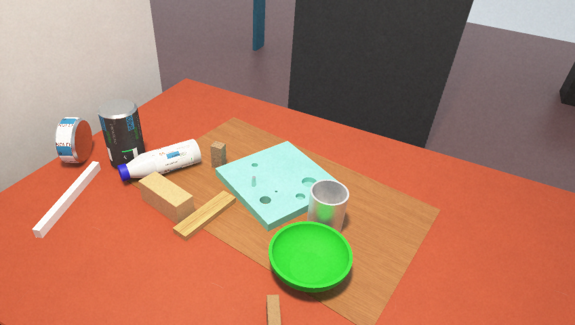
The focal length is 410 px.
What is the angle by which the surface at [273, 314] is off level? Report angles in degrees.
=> Around 0°
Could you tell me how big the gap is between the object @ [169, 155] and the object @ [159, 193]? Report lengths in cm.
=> Around 2 centimeters
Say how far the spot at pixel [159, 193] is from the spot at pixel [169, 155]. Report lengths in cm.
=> Around 11 centimeters
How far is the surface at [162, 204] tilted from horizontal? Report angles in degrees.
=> Around 90°
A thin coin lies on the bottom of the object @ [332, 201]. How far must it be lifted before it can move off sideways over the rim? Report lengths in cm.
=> Around 7 centimeters
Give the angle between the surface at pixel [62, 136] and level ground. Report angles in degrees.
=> Around 46°
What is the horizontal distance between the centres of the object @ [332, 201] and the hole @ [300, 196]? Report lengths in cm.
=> Around 7 centimeters
